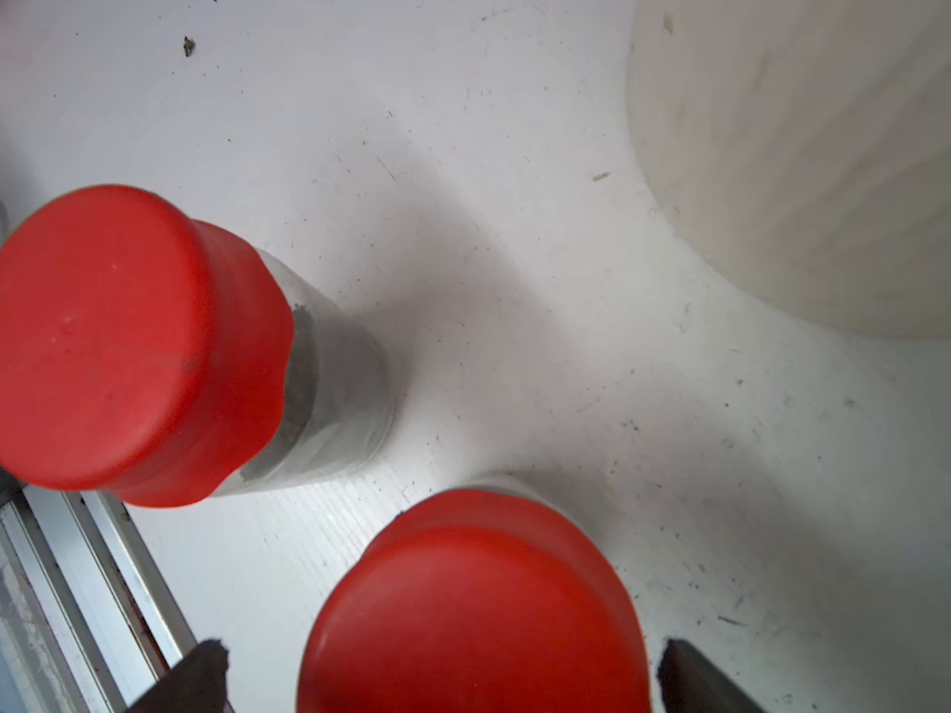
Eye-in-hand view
Getting the red lid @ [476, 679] to the jar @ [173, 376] means moving it which way on screen, right or left?
Answer:
left
If the jar is your reference, is the red lid up or down in this image?
Answer:
down
Would the fingertips overshoot the jar if the gripper advanced 1 cm?
Answer:
no
